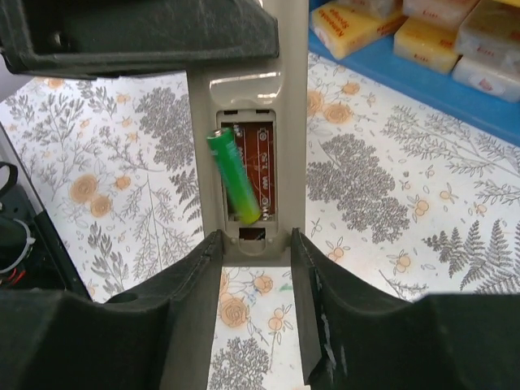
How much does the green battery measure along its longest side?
Approximately 0.042 m.
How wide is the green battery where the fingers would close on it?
Best guess: 0.010 m.
